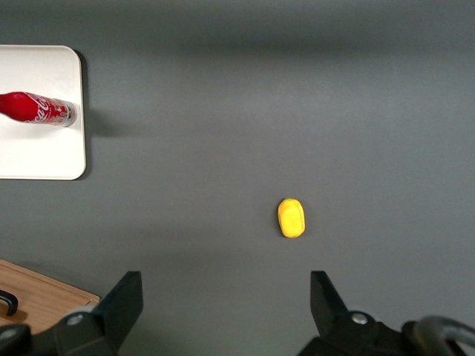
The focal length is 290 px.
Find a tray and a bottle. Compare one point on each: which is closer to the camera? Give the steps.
Tray: pixel (35, 151), depth ~ 59.0 cm
Bottle: pixel (28, 107), depth ~ 46.1 cm
Compare the depths: 46.1 < 59.0
Answer: bottle
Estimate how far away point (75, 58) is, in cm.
56.2
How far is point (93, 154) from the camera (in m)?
0.591
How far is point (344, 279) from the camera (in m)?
0.613
